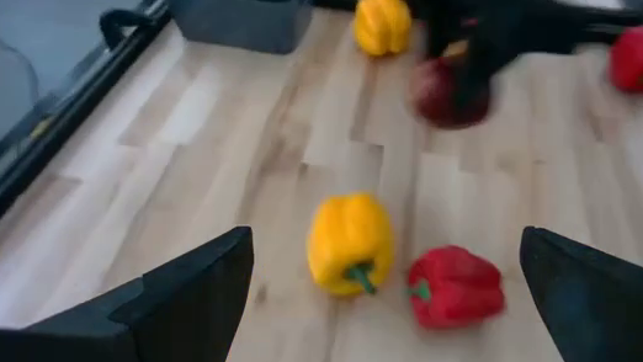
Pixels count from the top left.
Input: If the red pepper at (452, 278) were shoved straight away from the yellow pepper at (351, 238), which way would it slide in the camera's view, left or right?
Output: right
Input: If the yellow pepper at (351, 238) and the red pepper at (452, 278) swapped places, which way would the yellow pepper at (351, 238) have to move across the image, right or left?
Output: right
